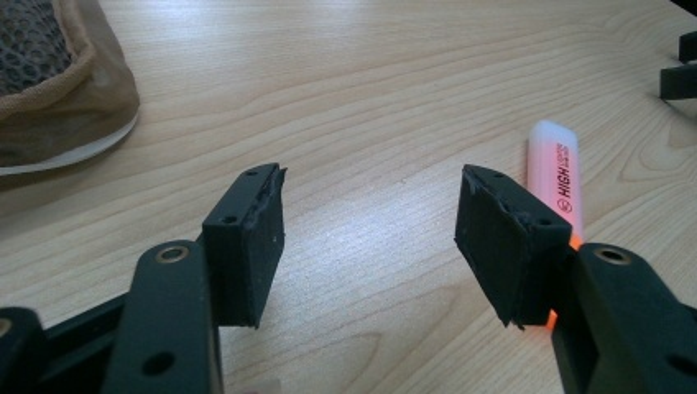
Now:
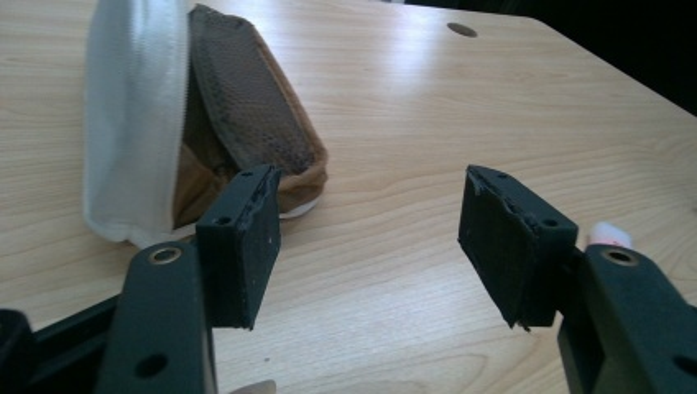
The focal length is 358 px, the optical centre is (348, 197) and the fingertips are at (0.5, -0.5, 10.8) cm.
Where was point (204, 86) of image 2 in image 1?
out of view
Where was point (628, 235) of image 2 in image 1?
[574, 134]
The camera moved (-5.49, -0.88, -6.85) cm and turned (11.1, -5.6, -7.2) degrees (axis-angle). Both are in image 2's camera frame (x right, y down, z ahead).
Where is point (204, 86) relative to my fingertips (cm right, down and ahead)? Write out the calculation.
Match in image 1: out of view, so can't triangulate
Depth by eye ≈ 18.6 cm
Right of the camera = (x - centre x) × depth / focal length = (204 - 348) × 18.6 / 358 = -7.5 cm
Down from the camera = (y - centre y) × depth / focal length = (86 - 197) × 18.6 / 358 = -5.8 cm
Offset = (right, down, depth) - fingertips = (-7.5, -5.8, 18.6) - (0.5, -0.5, 10.8) = (-8.0, -5.3, 7.8) cm
Between the fingers? no
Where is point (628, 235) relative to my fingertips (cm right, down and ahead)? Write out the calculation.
Match in image 1: (574, 134)
Lens distortion: small
With the camera's turn undone = (574, 134) rotated by (-11.1, 5.6, 7.2) degrees = (626, 235)
Disparity in x = 626 - 628 = -2 px, too small to triangulate
Depth by eye ≈ 25.9 cm
Right of the camera ≈ 20.5 cm
Down from the camera ≈ 2.8 cm
Offset = (right, down, depth) - fingertips = (20.5, 2.8, 25.9) - (0.5, -0.5, 10.8) = (20.0, 3.3, 15.1) cm
Between the fingers? no
